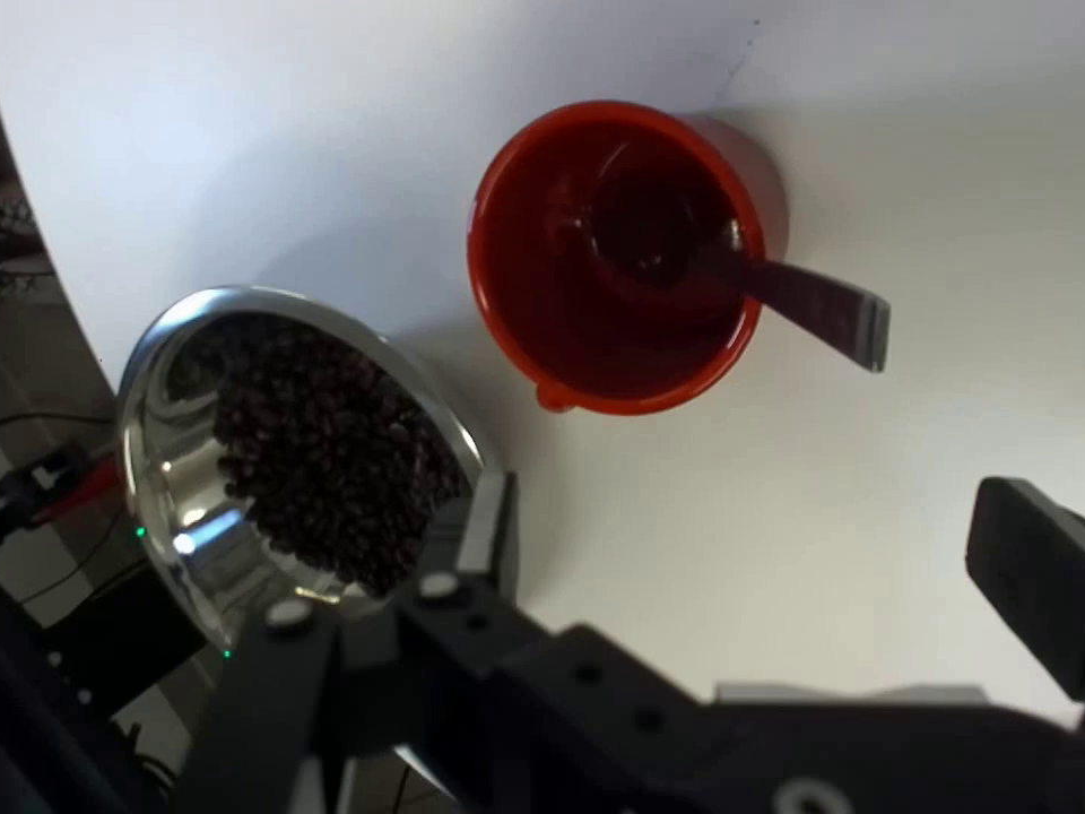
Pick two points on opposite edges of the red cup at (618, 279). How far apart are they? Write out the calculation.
Actual size ≈ 8.7 cm
Opposite edges: (595, 411), (650, 109)
Size in the image = √((650 - 595)² + (411 - 109)²) = 307 px
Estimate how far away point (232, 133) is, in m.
0.379
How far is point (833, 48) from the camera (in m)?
0.273
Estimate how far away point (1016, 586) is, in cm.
14.6
